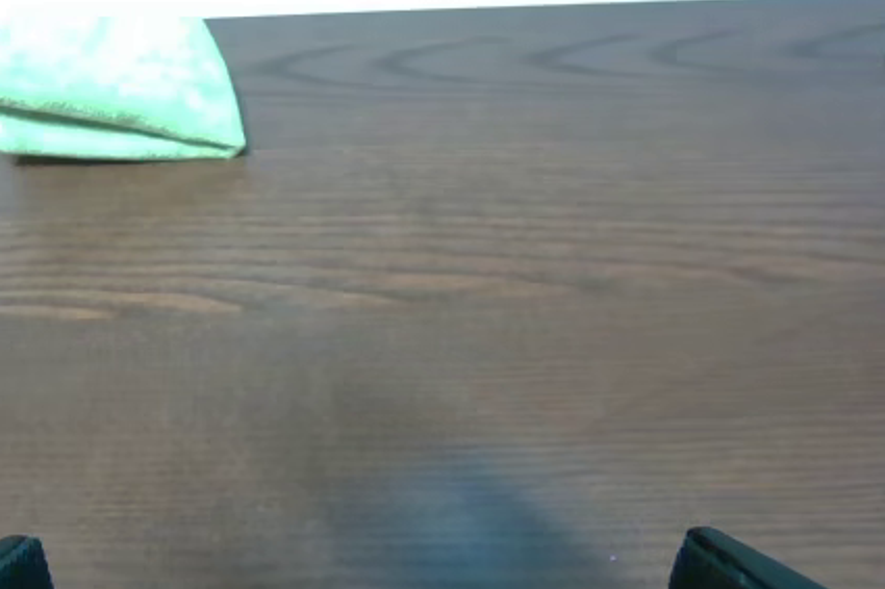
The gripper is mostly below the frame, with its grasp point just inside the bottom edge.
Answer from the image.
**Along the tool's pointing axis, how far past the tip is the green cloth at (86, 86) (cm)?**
approx. 32.4 centimetres

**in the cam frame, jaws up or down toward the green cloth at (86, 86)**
up

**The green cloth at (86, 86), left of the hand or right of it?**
left

